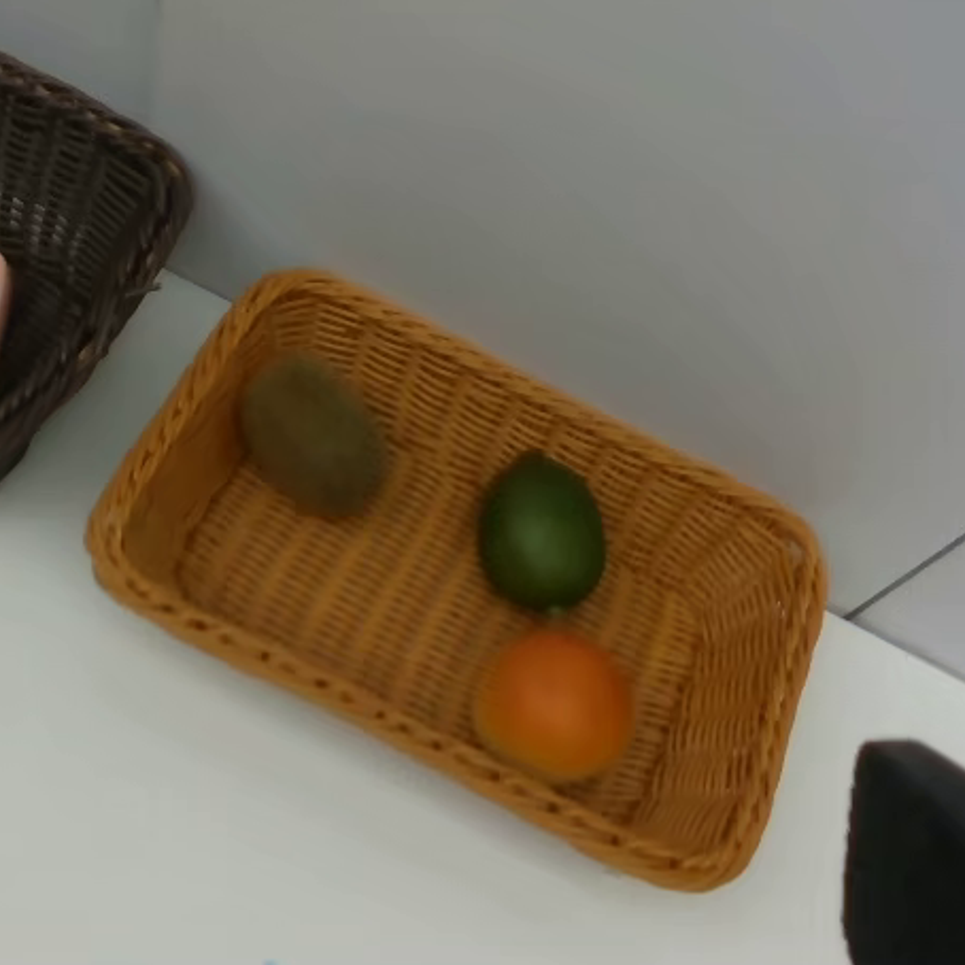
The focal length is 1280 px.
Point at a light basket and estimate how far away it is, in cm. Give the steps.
Position in the image: (141, 485)
Edge pixels: (164, 403), (789, 734)
Apparent size = sqrt((789 - 164)^2 + (734 - 403)^2) = 707 px
Actual size: about 29.9 cm
Depth = focal length * actual size / apparent size = 1280 * 29.9 / 707 = 54.1 cm
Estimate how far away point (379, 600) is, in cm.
59.0
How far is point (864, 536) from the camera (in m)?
0.602
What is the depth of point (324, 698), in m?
0.496
